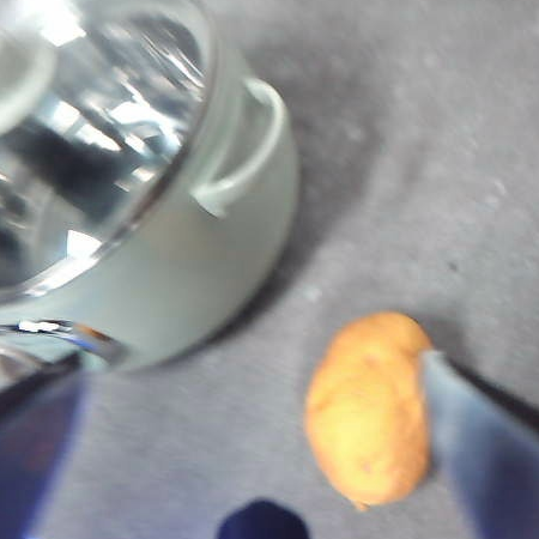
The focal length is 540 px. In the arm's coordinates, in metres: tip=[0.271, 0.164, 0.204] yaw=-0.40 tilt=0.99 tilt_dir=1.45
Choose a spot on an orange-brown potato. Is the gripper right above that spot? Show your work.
Orange-brown potato: pixel (367, 412)
Spot straight below the gripper: (377, 474)
Offset right in the image: about 0.000 m
Offset up in the image: about 0.025 m
Image right, in the arm's axes = (cos(yaw), sin(yaw)) = (cos(-0.40), sin(-0.40)) = (0.921, -0.389)
Image up, in the arm's axes = (-sin(yaw), cos(yaw)) = (0.389, 0.921)
Move = offset right * image right + offset up * image up = 0.000 * (0.921, -0.389) + 0.025 * (0.389, 0.921) = (0.010, 0.023) m
Target = tip + move = (0.271, 0.164) + (0.010, 0.023) = (0.281, 0.187) m
Length of the move = sqrt(0.010^2 + 0.023^2) = 0.025 m
Lined up (within 0.02 m)? 0.025 >= 0.02, so no
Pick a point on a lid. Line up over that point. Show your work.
Lid: pixel (49, 188)
Spot straight below the gripper: (377, 474)
Offset right in the image: about -0.220 m
Offset up in the image: about 0.214 m
Image right, in the arm's axes = (cos(yaw), sin(yaw)) = (cos(-0.40), sin(-0.40)) = (0.921, -0.389)
Image up, in the arm's axes = (-sin(yaw), cos(yaw)) = (0.389, 0.921)
Move = offset right * image right + offset up * image up = -0.220 * (0.921, -0.389) + 0.214 * (0.389, 0.921) = (-0.119, 0.283) m
Target = tip + move = (0.271, 0.164) + (-0.119, 0.283) = (0.152, 0.447) m
Length of the move = sqrt((-0.119)^2 + 0.283^2) = 0.307 m
Already lined up (within 0.02 m)? 0.307 >= 0.02, so no
